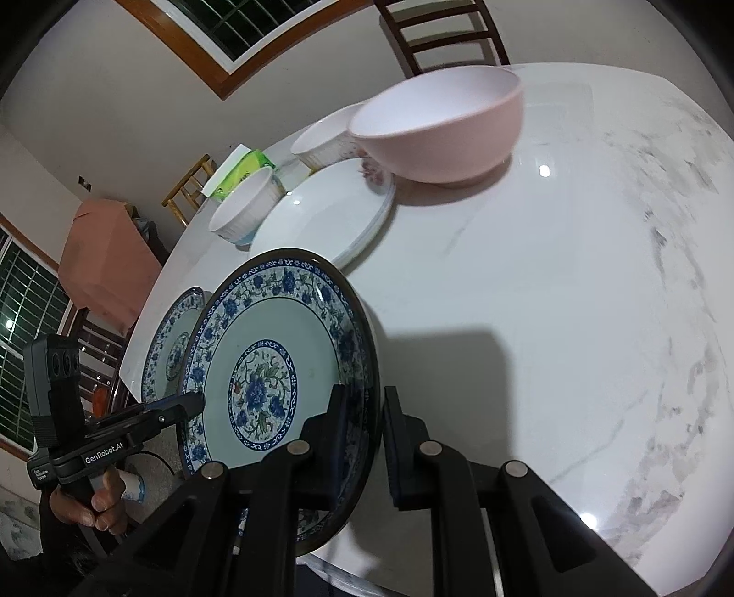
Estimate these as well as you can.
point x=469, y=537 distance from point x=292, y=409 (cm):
12.6
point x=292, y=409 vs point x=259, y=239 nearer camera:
point x=292, y=409
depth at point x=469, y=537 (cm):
4.4
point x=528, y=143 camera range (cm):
20.1
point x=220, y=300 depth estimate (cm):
21.0
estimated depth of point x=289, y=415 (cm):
15.3
